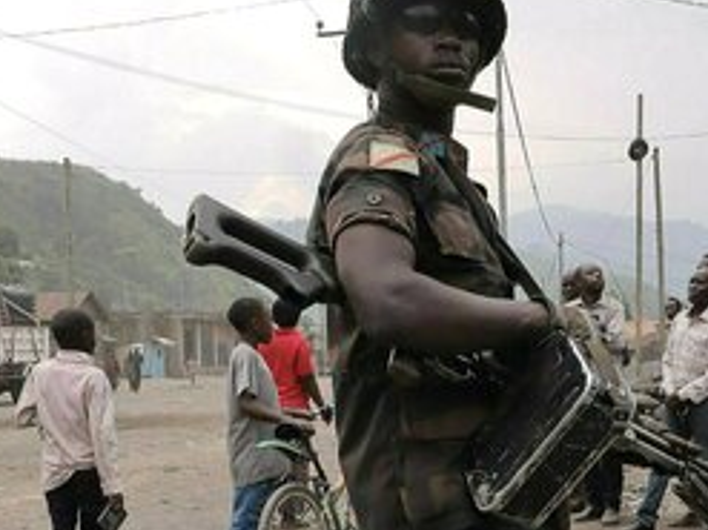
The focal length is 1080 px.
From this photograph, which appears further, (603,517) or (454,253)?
(603,517)

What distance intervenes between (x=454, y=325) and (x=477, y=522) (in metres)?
0.35

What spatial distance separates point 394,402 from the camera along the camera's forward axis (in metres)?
1.73

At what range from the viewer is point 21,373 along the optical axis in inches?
1048

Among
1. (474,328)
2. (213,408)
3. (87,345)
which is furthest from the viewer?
(213,408)

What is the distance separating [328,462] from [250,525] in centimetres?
683

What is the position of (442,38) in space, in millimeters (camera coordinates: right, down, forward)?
(154, -386, 1833)

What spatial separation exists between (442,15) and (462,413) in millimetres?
677

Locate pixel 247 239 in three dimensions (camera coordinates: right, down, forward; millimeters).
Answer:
(-177, -44, 1862)

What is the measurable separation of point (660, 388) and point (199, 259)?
566 cm

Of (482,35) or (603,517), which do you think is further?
(603,517)

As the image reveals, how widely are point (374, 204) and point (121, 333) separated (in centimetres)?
5693

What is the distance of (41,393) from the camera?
512 cm

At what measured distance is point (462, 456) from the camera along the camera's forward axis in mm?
1687

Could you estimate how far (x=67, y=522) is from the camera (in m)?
5.11

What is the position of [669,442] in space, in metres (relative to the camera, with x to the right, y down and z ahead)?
(0.58, 0.32, 1.92)

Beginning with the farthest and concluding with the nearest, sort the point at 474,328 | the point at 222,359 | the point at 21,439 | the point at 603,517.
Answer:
the point at 222,359
the point at 21,439
the point at 603,517
the point at 474,328

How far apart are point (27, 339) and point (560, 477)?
27026mm

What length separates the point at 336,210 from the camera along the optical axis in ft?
5.54

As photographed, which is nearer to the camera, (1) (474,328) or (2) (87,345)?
(1) (474,328)

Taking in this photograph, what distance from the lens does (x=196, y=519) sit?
341 inches

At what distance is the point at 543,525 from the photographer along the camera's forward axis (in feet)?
5.65

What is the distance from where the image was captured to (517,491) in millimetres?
1607
